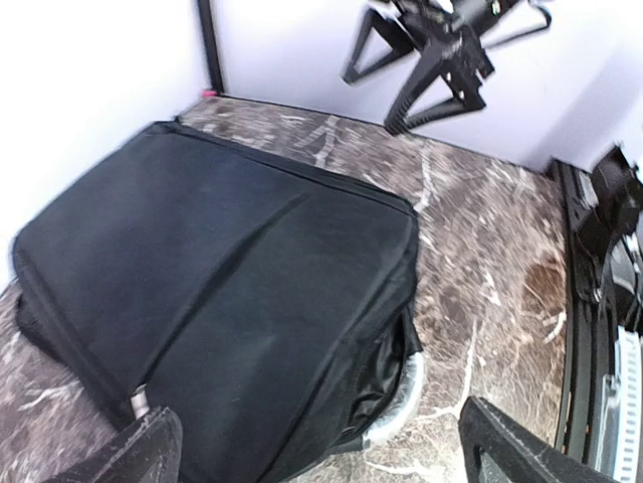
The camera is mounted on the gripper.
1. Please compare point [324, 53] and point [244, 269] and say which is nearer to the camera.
It's point [244, 269].
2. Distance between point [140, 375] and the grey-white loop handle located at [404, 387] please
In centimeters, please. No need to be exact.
Looks like 22 centimetres.
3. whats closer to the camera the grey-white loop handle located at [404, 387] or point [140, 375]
That's point [140, 375].
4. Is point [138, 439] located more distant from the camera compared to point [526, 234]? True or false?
false
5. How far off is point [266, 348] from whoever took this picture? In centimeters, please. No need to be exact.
It's 22 centimetres away.
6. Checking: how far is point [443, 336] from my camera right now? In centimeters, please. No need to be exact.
Maybe 33 centimetres.
